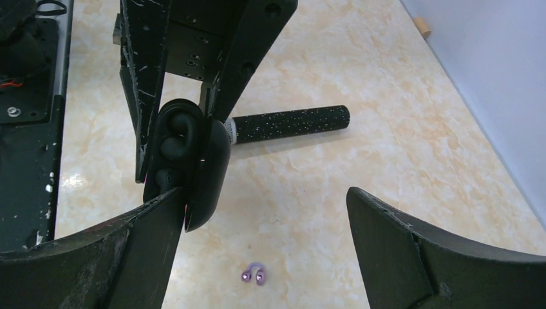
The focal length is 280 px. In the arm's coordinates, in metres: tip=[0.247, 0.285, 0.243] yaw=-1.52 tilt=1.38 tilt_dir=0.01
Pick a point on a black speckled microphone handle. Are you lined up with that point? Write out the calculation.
Black speckled microphone handle: pixel (255, 128)
Spot straight below the gripper: (229, 260)
Error right in the picture ≈ 0.020 m
Error up in the picture ≈ 0.173 m
Picture right, in the arm's axes = (cos(yaw), sin(yaw)) = (cos(-1.52), sin(-1.52)) = (0.051, -0.999)
Picture up, in the arm's axes = (-sin(yaw), cos(yaw)) = (0.999, 0.051)
Move = error right · picture right + error up · picture up = 0.020 · (0.051, -0.999) + 0.173 · (0.999, 0.051) = (0.174, -0.011) m
Goal = tip + move = (0.247, 0.285) + (0.174, -0.011) = (0.421, 0.274) m
Distance to move = √(0.174² + (-0.011)²) = 0.174 m
Lined up (within 0.02 m)? 0.174 ≥ 0.02, so no
